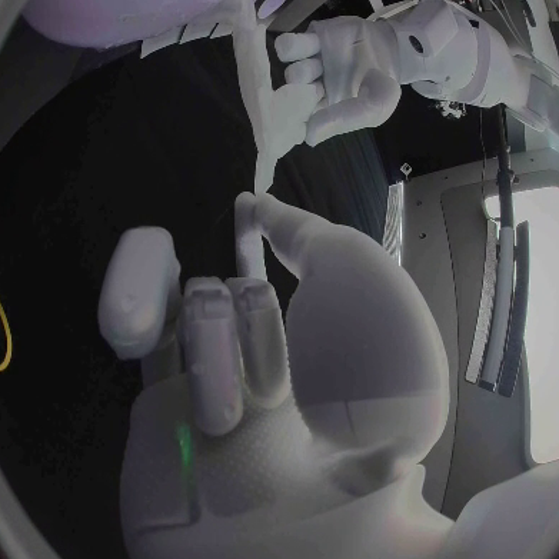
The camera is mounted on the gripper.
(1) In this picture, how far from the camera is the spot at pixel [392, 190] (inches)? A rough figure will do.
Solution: 106 inches
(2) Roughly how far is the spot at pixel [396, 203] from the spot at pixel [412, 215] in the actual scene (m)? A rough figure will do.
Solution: 0.29 metres
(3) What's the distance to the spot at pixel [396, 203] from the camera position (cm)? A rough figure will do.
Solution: 248 centimetres
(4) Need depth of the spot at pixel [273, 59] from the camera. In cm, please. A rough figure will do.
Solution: 72 centimetres
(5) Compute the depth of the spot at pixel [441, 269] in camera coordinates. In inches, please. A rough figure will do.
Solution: 64 inches
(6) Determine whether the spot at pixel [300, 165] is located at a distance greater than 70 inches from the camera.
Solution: no
